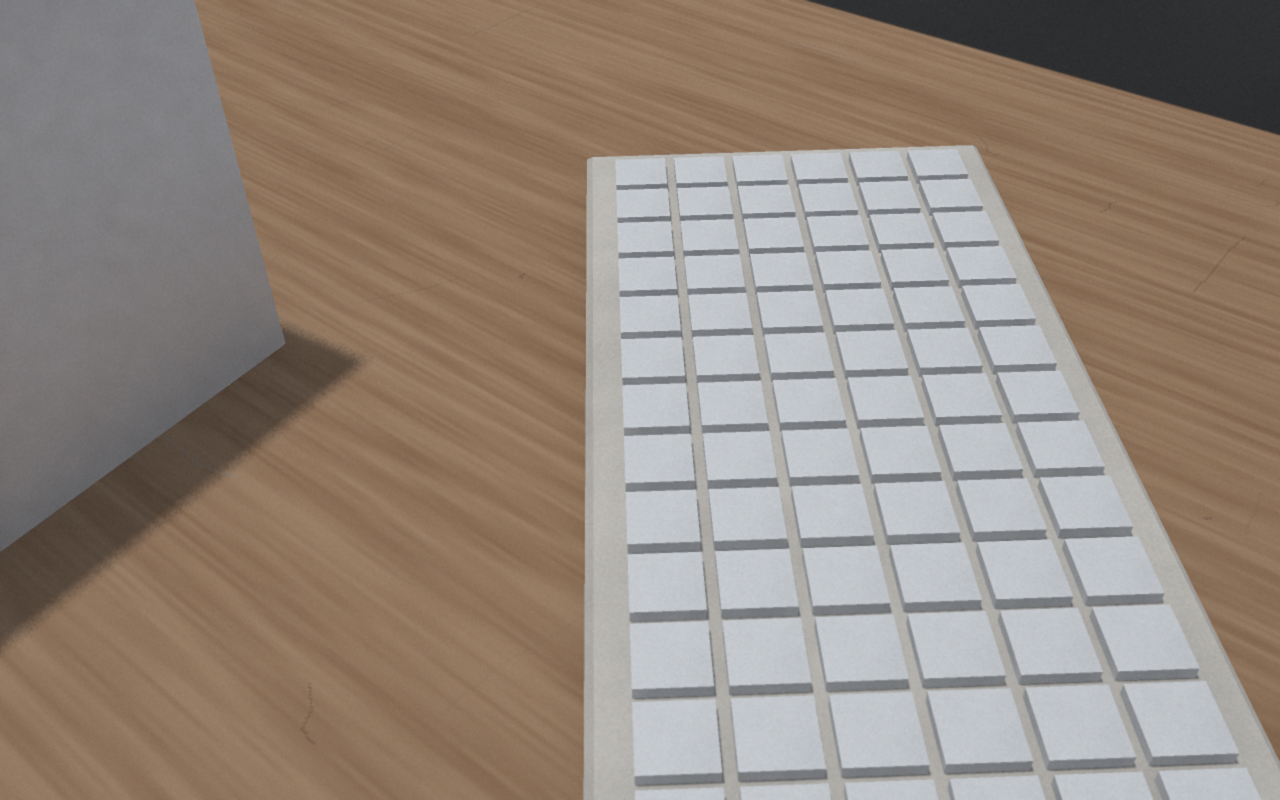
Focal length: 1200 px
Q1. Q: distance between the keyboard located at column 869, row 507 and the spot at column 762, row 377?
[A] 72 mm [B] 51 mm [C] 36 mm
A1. [B]

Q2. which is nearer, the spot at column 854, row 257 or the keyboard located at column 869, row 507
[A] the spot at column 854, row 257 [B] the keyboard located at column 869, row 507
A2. [B]

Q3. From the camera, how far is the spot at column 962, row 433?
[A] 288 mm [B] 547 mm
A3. [A]

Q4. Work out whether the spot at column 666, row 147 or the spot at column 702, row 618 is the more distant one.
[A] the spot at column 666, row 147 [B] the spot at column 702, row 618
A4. [A]

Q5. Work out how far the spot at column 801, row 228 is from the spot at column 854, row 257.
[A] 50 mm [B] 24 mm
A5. [B]

